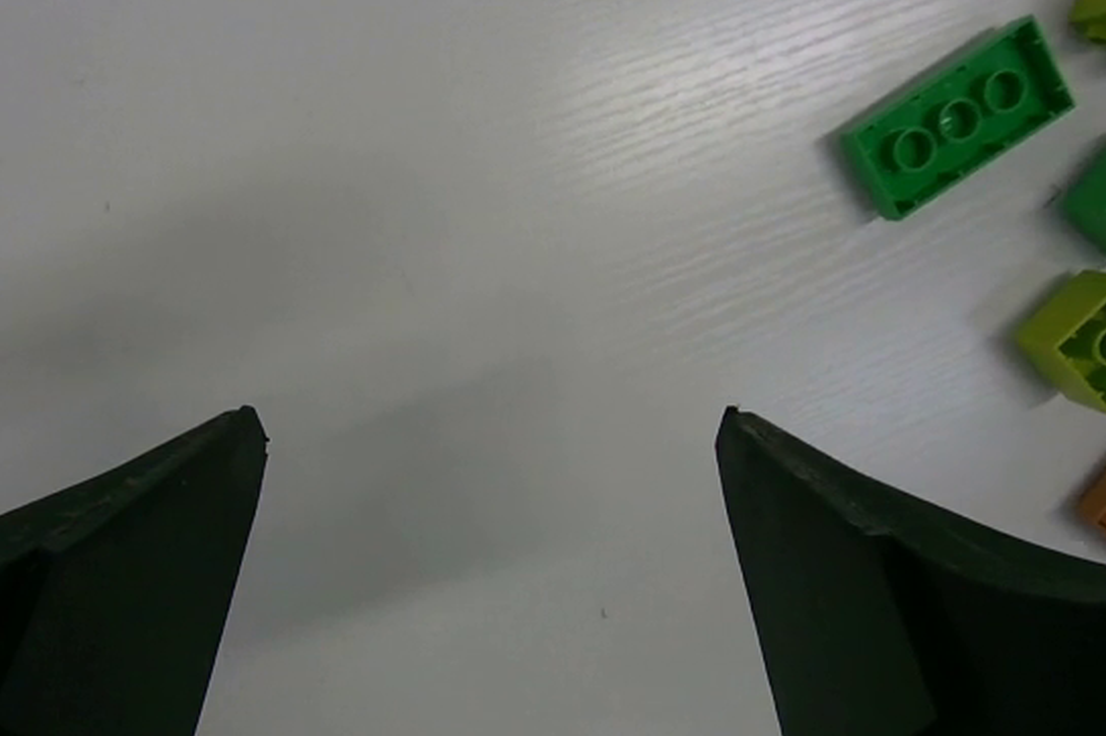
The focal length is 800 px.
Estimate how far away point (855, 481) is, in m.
0.105
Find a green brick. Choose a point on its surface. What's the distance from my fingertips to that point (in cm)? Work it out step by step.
Where the fingertips would meet: at (487, 430), depth ≈ 14.9 cm
Green brick: at (969, 112), depth ≈ 24.1 cm
Ahead = object depth − fingertip depth = 24.1 − 14.9 = 9.2 cm
Right of the fingertips ≈ 14.3 cm
Down from the fingertips ≈ -8.5 cm
Distance = √(ahead² + right² + down²) = √(9.2² + 14.3² + (-8.5)²) = 19.0 cm
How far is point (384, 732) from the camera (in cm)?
27.7
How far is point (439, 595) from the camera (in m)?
0.268
